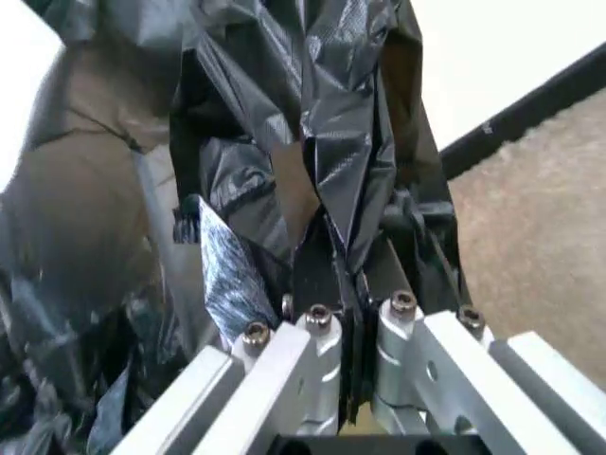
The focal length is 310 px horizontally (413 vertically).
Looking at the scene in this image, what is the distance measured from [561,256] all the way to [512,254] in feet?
0.175

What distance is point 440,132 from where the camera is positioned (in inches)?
19.71

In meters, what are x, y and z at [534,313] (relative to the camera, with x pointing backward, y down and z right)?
(-0.378, 0.080, 0.296)

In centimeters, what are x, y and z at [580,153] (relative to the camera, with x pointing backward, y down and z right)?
(-41.5, -7.8, 38.9)

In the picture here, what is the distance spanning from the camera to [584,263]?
36.3 cm

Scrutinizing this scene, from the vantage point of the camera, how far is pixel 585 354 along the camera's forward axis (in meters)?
0.328

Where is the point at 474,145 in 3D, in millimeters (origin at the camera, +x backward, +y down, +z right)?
(-504, -103, 293)

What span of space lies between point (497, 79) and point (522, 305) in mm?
243

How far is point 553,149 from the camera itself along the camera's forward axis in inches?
17.37

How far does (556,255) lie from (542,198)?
7.1cm

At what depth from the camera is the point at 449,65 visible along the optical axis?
0.437 metres

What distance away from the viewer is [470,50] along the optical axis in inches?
16.63

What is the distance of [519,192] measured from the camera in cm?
45.2

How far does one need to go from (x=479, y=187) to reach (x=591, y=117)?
152mm

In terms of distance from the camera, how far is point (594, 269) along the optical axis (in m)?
0.354

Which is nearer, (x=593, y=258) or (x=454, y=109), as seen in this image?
(x=593, y=258)

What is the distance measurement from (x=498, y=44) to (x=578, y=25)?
90 mm

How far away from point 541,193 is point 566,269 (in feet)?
0.314

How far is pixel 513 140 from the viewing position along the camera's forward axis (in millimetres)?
488
